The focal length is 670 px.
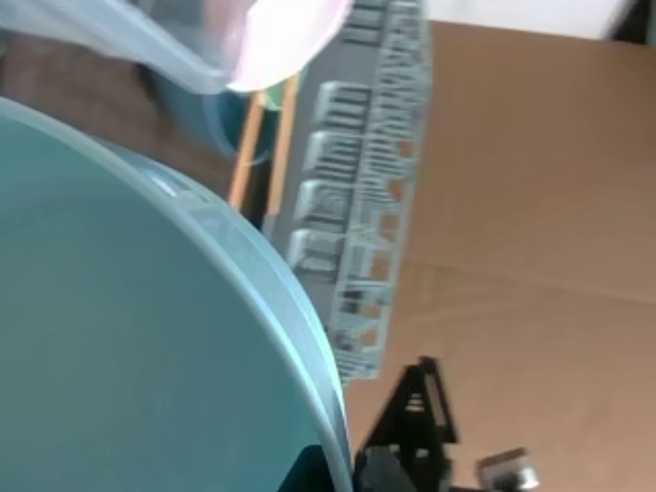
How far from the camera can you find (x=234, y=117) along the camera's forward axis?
0.379 m

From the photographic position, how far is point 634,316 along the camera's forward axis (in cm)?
105.6

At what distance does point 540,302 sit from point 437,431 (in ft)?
2.107

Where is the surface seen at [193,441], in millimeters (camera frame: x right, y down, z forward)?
(-27, 39, 135)

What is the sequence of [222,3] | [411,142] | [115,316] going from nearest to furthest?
[115,316] < [222,3] < [411,142]

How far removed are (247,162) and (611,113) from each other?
877 millimetres

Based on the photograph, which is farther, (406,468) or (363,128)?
(363,128)

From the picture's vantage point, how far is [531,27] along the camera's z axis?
3.622 ft

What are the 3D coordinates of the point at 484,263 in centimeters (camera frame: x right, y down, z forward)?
(25.7, 2.8, 108.8)

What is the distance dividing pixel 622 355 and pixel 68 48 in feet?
3.268

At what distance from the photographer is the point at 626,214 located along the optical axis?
1064mm

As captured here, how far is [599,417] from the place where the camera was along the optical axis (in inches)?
41.52

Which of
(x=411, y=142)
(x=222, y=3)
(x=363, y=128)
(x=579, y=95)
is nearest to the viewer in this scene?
(x=222, y=3)

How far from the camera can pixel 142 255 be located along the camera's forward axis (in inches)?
4.86

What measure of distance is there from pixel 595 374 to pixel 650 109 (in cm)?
43.7

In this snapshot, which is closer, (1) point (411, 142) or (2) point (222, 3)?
(2) point (222, 3)

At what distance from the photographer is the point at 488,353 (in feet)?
3.542

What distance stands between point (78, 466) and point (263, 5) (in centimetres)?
21.8

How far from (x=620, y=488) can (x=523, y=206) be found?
0.475 meters

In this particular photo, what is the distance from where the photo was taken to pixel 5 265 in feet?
0.437

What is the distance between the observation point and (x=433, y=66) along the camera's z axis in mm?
1118

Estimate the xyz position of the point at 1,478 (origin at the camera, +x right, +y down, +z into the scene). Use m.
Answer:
(-0.070, 0.050, 0.142)

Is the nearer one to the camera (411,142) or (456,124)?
(411,142)
